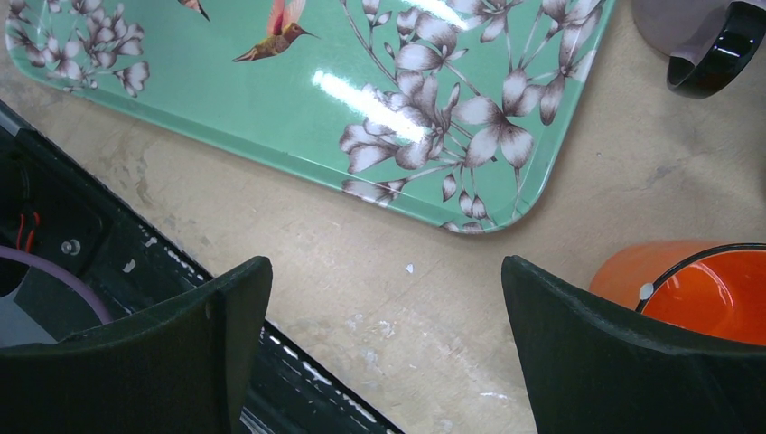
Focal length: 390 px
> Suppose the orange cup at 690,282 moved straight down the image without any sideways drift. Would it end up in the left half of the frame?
no
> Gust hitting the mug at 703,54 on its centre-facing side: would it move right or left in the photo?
right
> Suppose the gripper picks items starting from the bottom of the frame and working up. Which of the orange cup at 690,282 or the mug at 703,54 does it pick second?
the mug
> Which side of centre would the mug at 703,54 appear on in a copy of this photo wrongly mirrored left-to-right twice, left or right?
right
